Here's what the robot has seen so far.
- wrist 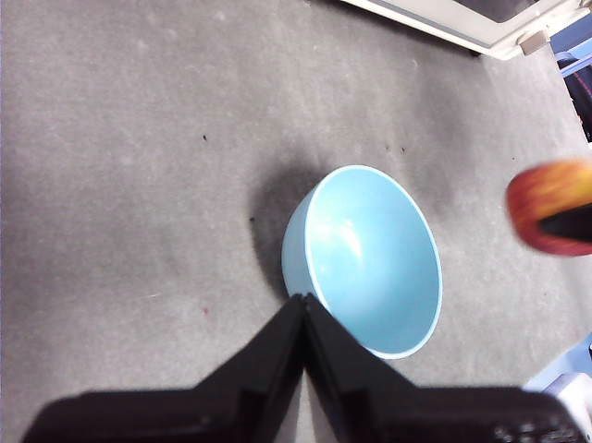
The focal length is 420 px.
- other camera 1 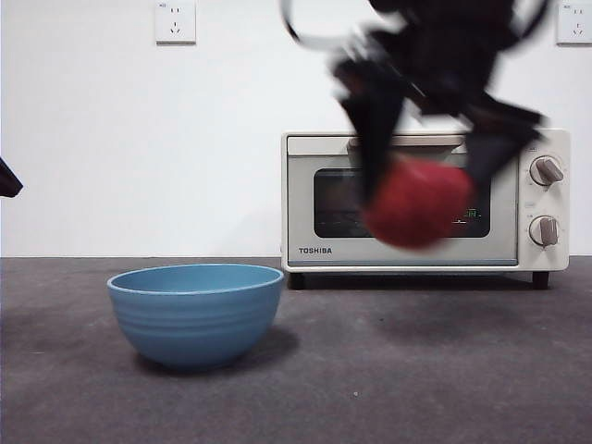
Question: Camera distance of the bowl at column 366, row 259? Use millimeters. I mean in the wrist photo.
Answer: About 321 millimetres.

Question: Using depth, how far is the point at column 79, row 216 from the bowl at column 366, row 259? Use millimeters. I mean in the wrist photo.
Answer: About 196 millimetres.

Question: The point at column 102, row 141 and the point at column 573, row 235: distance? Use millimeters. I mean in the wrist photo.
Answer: About 278 millimetres.

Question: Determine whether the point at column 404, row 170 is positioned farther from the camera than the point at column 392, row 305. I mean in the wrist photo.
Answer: Yes.

